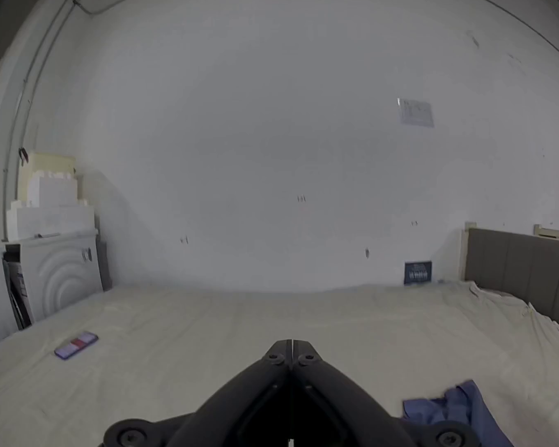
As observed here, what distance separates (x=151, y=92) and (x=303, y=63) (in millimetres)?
951

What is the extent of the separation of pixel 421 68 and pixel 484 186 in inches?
32.89

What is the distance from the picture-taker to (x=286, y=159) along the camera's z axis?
3.823 feet

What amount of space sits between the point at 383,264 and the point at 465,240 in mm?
526

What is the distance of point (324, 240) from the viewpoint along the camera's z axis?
116.7 cm

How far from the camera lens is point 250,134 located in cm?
117.5

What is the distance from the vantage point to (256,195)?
1186mm

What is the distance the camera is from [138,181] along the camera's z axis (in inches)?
48.94

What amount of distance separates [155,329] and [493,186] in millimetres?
1938

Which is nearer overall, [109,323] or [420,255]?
[109,323]

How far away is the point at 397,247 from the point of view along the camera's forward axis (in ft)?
3.728

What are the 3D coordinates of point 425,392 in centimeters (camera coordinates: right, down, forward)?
(31.4, 36.3, 34.3)

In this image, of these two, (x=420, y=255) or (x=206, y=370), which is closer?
(x=206, y=370)

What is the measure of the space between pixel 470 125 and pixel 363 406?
5.559 ft

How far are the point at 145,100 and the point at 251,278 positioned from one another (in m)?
1.303

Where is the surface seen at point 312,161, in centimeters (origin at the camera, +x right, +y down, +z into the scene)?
(16.7, -31.7, 115.6)

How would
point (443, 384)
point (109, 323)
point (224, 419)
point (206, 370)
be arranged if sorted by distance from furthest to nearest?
point (109, 323), point (206, 370), point (443, 384), point (224, 419)

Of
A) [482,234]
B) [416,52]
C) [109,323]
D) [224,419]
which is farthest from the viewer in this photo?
[416,52]

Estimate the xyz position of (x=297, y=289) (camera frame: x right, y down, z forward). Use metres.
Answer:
(0.094, 0.344, 1.185)

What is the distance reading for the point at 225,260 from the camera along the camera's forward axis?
1213mm

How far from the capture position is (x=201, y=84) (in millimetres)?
1182

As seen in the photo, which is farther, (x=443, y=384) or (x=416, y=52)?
(x=416, y=52)

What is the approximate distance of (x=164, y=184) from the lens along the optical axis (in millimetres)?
1227
